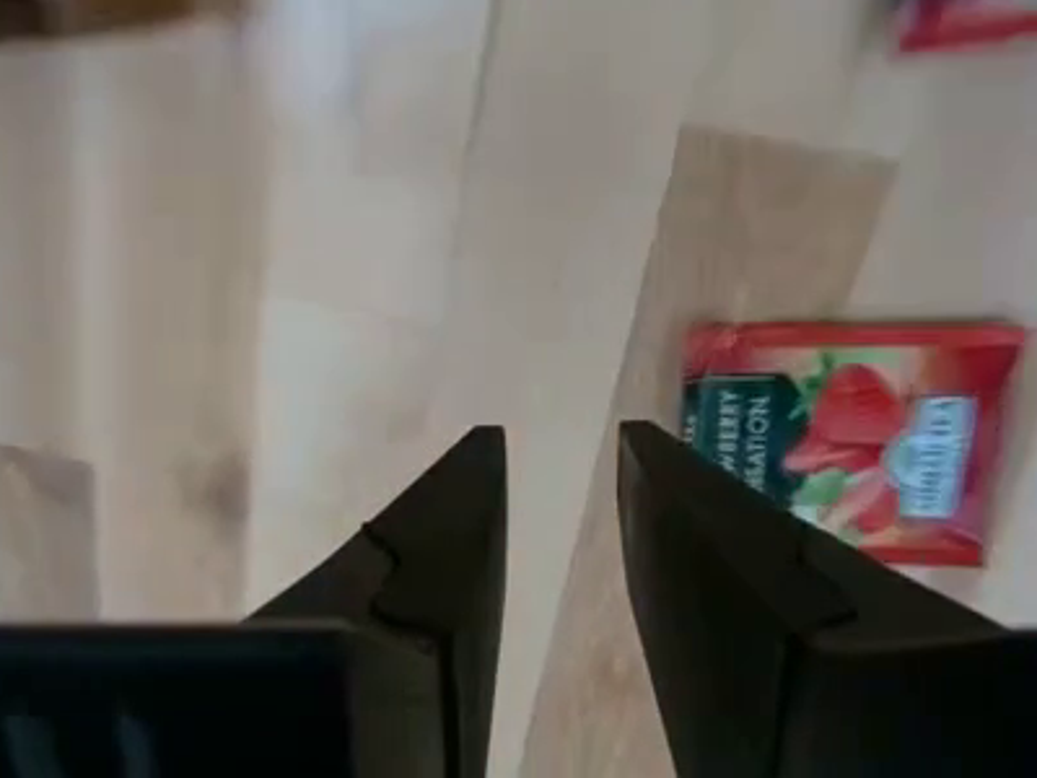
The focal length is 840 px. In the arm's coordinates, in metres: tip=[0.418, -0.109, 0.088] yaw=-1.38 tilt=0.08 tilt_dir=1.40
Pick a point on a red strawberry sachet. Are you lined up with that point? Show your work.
Red strawberry sachet: pixel (843, 413)
Where the gripper would land: (562, 281)
Gap right in the image ≈ 0.066 m
Gap up in the image ≈ -0.030 m
Image right, in the arm's axes = (cos(yaw), sin(yaw)) = (cos(-1.38), sin(-1.38)) = (0.190, -0.982)
Image up, in the arm's axes = (-sin(yaw), cos(yaw)) = (0.982, 0.190)
Move = gap right * image right + gap up * image up = 0.066 * (0.190, -0.982) + (-0.030) * (0.982, 0.190) = (-0.017, -0.071) m
Goal = tip + move = (0.418, -0.109) + (-0.017, -0.071) = (0.401, -0.180) m
Length of the move = sqrt((-0.017)^2 + (-0.071)^2) = 0.073 m
Lined up (within 0.02 m)? 0.073 >= 0.02, so no
